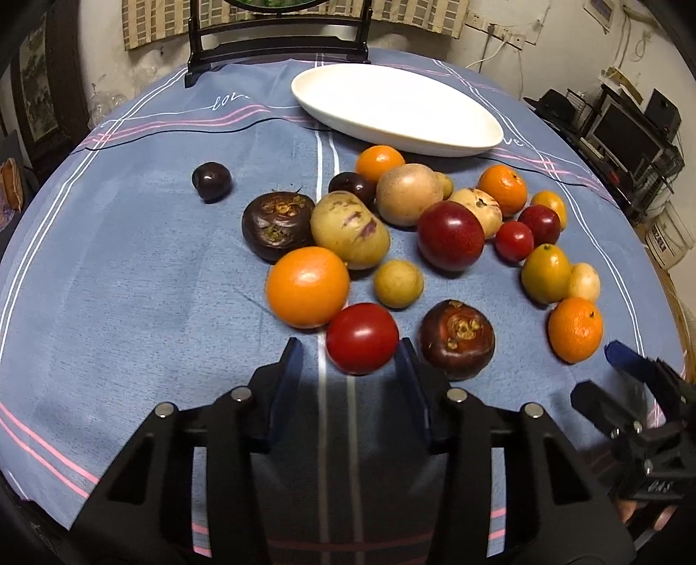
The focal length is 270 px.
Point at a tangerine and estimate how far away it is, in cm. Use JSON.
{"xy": [308, 285], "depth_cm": 10.9}
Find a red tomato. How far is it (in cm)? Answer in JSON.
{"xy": [363, 334], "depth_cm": 10.6}
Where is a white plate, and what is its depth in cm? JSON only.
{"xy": [412, 112], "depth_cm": 28.2}
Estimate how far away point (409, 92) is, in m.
0.317
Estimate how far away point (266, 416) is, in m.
0.069
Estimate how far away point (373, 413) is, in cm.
10.8
